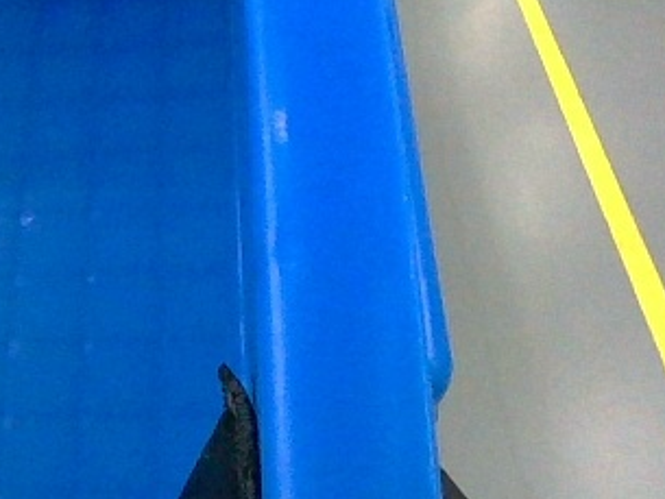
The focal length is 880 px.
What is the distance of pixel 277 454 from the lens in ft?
0.254

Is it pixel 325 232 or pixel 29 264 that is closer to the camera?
pixel 325 232

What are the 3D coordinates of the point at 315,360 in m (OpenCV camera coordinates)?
(-0.002, 0.010, 0.080)

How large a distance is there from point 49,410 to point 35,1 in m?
0.141

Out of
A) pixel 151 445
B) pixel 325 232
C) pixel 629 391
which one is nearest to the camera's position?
pixel 325 232

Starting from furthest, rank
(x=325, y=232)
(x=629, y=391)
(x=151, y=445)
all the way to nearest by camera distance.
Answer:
(x=629, y=391) → (x=151, y=445) → (x=325, y=232)

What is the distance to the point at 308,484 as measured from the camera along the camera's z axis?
7.6 cm

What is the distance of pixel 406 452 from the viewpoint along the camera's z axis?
3.06 inches

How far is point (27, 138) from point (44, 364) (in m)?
0.075

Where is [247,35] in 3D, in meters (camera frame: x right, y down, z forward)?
(-0.010, -0.024, 0.097)

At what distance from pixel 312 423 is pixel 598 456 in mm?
1342

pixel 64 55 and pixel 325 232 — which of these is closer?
pixel 325 232

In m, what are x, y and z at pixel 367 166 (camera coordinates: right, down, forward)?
(0.003, -0.008, 0.088)

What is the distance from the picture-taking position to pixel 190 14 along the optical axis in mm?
285

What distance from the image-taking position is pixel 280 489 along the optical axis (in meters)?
0.076

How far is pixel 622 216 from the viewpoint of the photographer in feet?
5.786

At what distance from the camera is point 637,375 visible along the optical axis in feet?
4.865

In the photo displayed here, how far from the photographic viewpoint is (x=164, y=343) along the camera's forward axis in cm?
24.1

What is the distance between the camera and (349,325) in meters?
0.082

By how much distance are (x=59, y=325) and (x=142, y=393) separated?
32mm

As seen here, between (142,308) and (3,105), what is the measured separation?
0.278 ft
